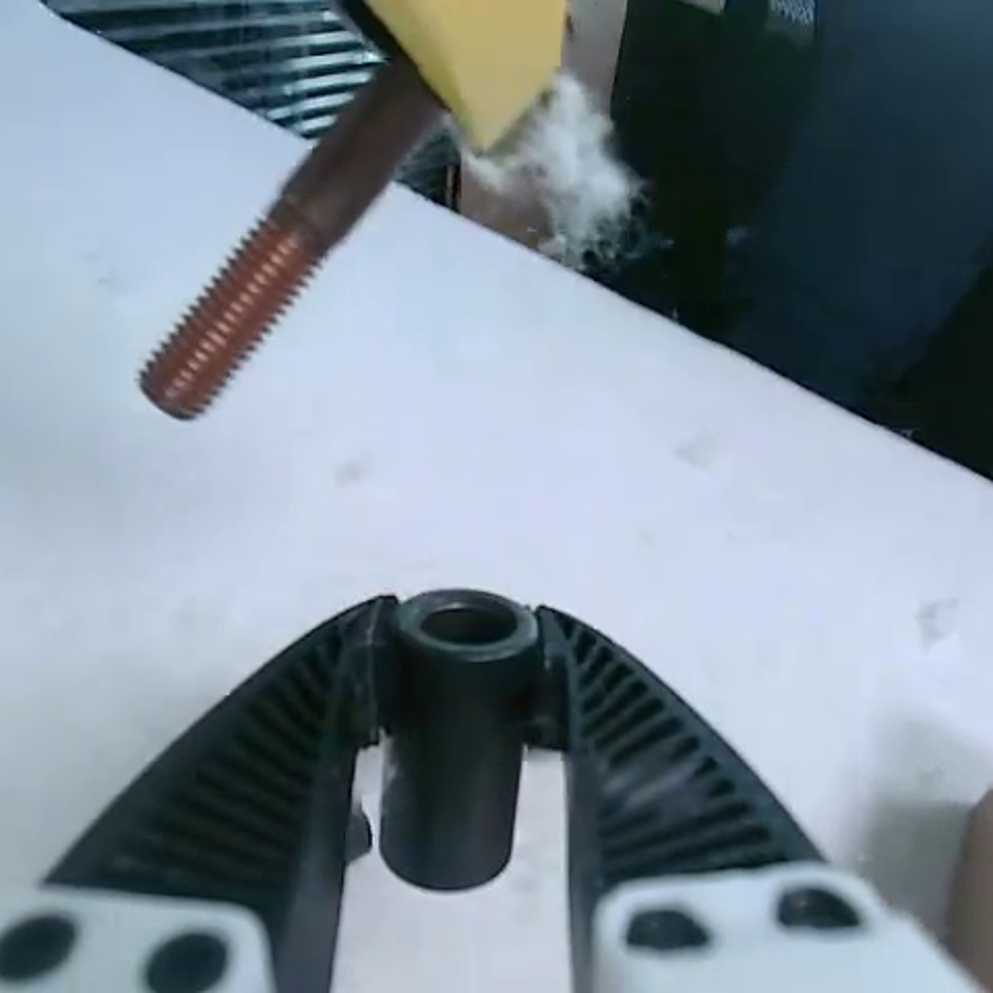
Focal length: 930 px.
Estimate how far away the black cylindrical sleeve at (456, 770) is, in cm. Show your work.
Actual size ≈ 4.3 cm
Edge pixels: (447, 888), (472, 593)
Size in the image = √((472 - 447)² + (888 - 593)²) = 296 px
Depth = focal length · actual size / size in the image = 930 · 4.3 / 296 = 13.5 cm
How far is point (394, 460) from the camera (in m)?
0.35
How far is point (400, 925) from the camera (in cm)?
21.7
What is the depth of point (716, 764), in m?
0.10
